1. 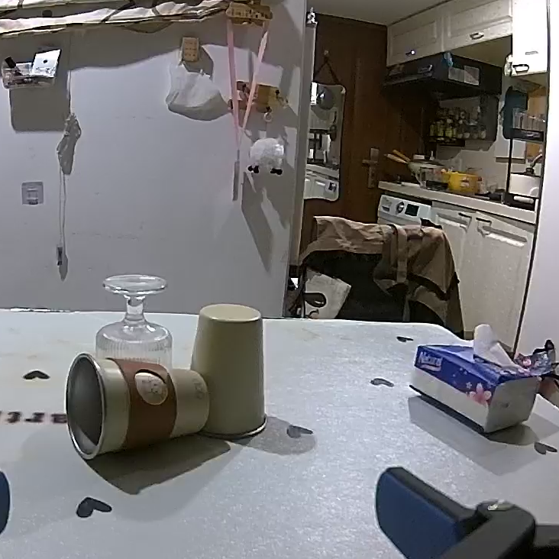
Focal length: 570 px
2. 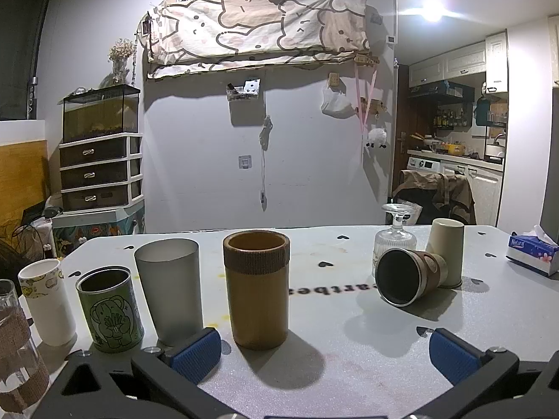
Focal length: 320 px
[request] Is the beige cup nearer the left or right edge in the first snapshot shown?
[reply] Left.
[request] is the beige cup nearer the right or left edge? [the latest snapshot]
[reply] Right.
